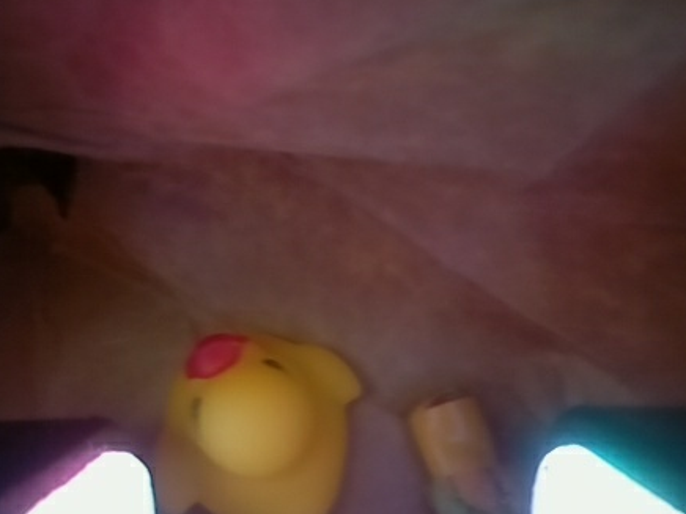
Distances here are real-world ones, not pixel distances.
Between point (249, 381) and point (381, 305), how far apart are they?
0.100 ft

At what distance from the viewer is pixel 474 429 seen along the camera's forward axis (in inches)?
3.43

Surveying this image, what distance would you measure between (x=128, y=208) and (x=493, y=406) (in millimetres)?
78

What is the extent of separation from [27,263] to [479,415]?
90 mm

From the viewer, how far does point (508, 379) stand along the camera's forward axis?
0.095 m

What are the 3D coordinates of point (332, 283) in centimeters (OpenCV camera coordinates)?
(-0.2, 0.5, 10.0)

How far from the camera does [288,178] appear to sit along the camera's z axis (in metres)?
0.099

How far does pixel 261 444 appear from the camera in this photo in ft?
0.259

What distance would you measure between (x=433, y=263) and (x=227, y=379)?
1.70 inches

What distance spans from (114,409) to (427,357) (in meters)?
0.059

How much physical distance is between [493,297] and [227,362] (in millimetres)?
49

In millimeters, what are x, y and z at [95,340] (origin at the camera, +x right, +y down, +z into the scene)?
(-47, 16, 96)

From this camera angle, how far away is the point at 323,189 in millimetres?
99

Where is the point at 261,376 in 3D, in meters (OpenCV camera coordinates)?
(-0.013, 0.019, 0.082)

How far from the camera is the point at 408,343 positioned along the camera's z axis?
0.323 ft

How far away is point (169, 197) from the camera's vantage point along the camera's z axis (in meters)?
0.098

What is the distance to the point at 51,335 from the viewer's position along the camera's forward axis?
0.312 ft

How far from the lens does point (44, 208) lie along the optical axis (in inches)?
3.82
